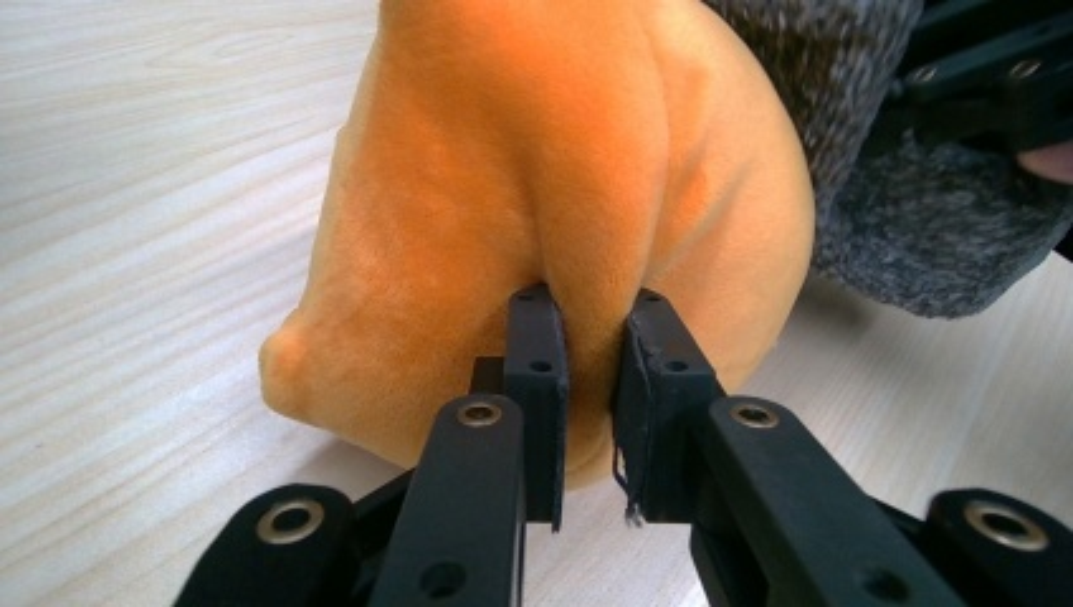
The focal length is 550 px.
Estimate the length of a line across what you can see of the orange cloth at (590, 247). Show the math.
True span ≈ 10.6 cm
Edge pixels: (335, 159), (787, 315)
Apparent span = √((787 − 335)² + (315 − 159)²) = 478 px
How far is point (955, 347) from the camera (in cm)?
24.7
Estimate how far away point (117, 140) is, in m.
0.196
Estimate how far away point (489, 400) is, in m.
0.075
